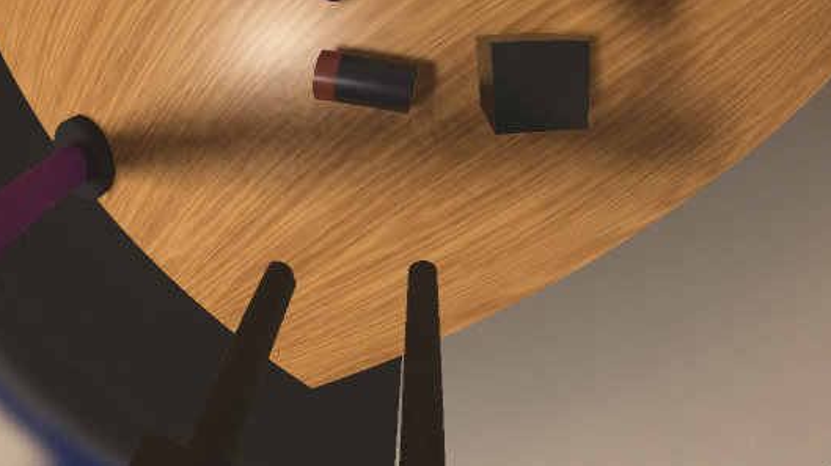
Can you confirm the jaws are lined up with the battery to within 0.02 m? -> no
Is the block at 533,82 inside 0.07 m of the manipulator's finger tips? -> no
Straight-line distance, gripper fingertips to the surface at 247,200? Use meters. Digits only. -> 0.207
Estimate how much forward motion is left before the fingertips draw level with the battery. Use meters. Digits only. -> 0.121
Tool tip moves 0.3 m along its heading. Still short of the surface at 556,193 afterwards? -> no
The surface at 556,193: left or right of the hand? -> right
